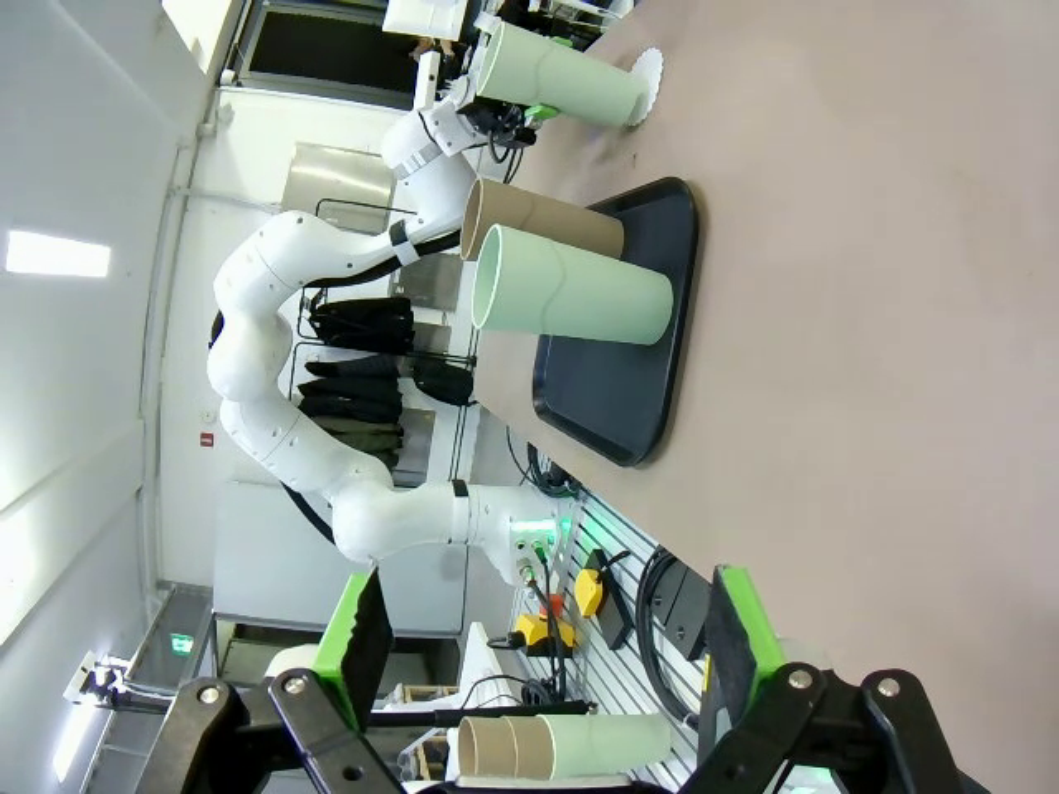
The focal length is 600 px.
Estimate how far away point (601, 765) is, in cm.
61.8
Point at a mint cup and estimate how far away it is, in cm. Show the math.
Pixel: (538, 285)
Endpoints: (565, 335), (582, 251)
Span in the image = √((582 - 565)² + (335 - 251)²) = 86 px
True span ≈ 7.1 cm
Distance from the camera = focal length × true span / span in the image = 600 × 7.1 / 86 = 49.5 cm
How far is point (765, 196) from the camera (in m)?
0.392
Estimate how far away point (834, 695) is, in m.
0.093
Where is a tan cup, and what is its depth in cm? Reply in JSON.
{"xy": [493, 202], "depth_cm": 54.6}
